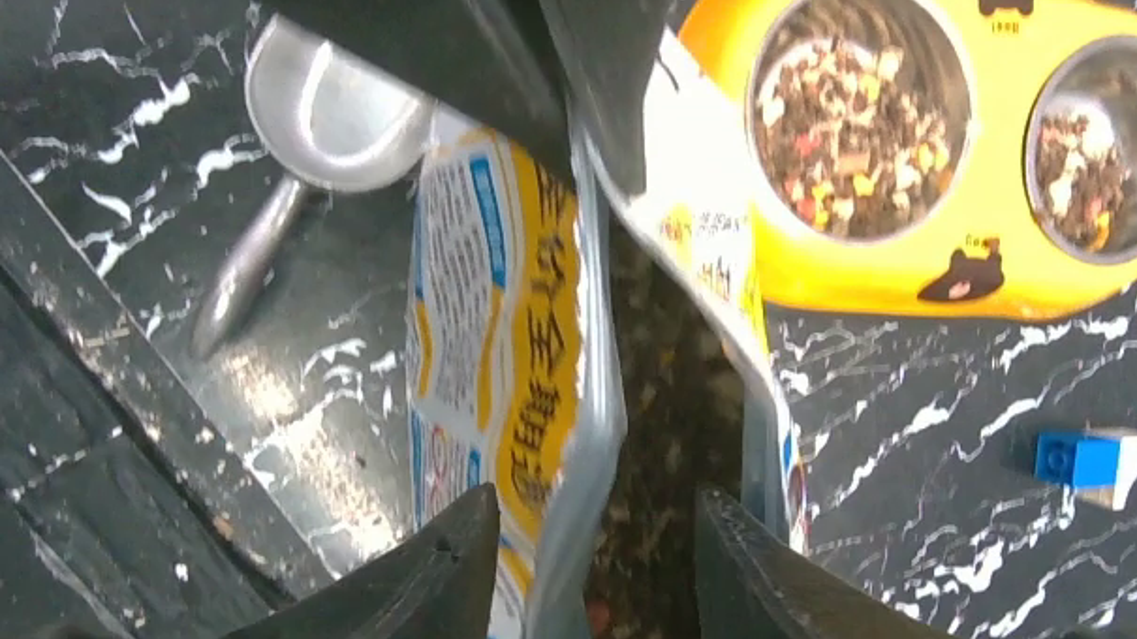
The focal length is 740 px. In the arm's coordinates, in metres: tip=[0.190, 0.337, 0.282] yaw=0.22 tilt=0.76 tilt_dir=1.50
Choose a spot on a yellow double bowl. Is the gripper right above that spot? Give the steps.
Yellow double bowl: pixel (1004, 51)
Going straight down, the gripper lands at: (474, 375)
Gap right in the picture ~ 0.290 m
Gap up in the picture ~ 0.178 m
Picture right, in the arm's axes = (cos(yaw), sin(yaw)) = (cos(0.22), sin(0.22)) = (0.976, 0.218)
Picture up, in the arm's axes = (-sin(yaw), cos(yaw)) = (-0.218, 0.976)
Move = gap right * picture right + gap up * picture up = 0.290 * (0.976, 0.218) + 0.178 * (-0.218, 0.976) = (0.244, 0.237) m
New position = tip + move = (0.190, 0.337) + (0.244, 0.237) = (0.434, 0.574) m
Distance to move = sqrt(0.244**2 + 0.237**2) = 0.340 m
Lined up (within 0.02 m)? 0.340 >= 0.02, so no
